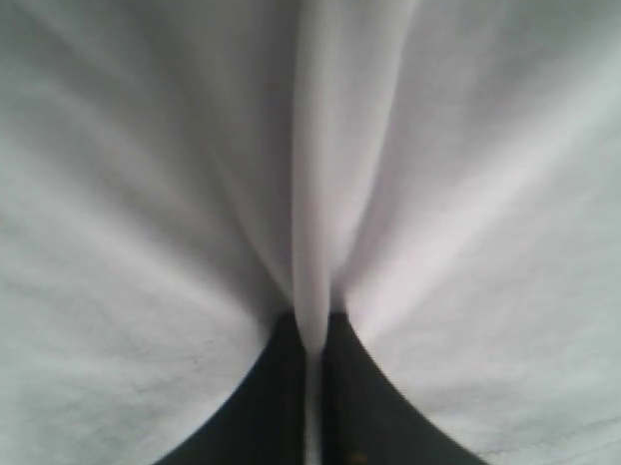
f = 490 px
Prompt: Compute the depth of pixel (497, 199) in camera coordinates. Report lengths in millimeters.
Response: That's 110 mm.

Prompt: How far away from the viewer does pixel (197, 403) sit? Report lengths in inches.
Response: 4.9 in from the camera.

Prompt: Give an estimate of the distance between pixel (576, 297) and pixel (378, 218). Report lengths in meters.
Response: Roughly 0.054 m in a straight line.

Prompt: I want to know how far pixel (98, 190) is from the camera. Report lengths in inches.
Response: Looks like 4.1 in.

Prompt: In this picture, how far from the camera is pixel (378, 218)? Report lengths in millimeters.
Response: I'd say 108 mm.

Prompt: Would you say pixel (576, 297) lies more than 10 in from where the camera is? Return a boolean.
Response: False

